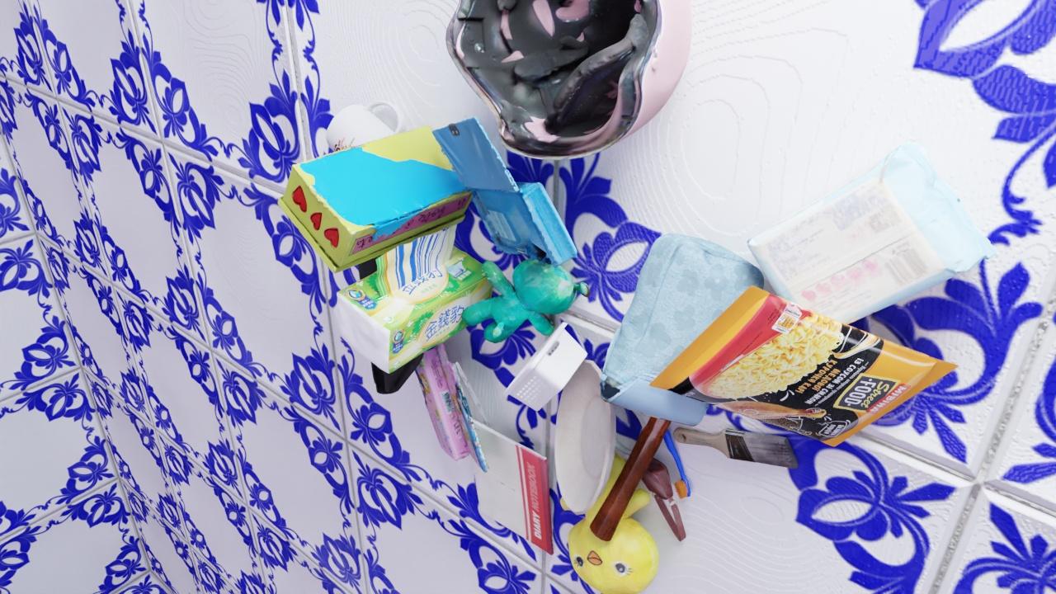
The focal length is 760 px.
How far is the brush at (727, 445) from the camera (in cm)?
86.3
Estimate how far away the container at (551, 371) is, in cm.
96.0
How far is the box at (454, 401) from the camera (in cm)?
113.6
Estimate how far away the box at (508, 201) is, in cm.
84.3
